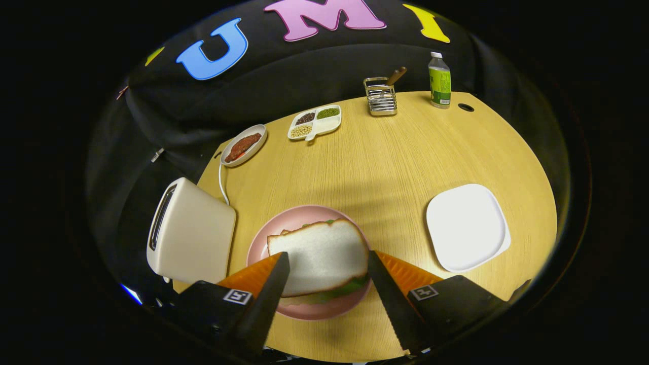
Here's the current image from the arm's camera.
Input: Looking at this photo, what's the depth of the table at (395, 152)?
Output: 31.1 centimeters
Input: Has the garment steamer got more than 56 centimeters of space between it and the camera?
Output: I can't see the garment steamer here.
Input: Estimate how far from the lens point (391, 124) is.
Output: 36.8 centimeters
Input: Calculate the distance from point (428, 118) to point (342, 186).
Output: 31.8 centimeters
